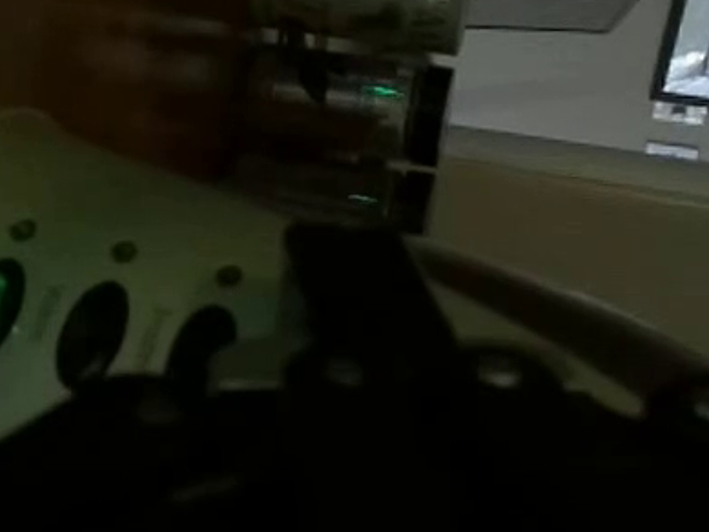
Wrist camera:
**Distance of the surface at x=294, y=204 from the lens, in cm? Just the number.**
58.8

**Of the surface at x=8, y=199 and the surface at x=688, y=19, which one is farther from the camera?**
surface at x=688, y=19

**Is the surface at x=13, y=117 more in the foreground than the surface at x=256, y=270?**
No.

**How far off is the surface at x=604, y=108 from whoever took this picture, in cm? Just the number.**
304.1

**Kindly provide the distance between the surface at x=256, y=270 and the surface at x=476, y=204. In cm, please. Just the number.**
67.7

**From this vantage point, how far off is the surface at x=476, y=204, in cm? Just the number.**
86.3

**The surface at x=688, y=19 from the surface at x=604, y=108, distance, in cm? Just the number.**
25.9

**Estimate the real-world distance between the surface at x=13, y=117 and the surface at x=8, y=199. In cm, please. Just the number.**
3.0

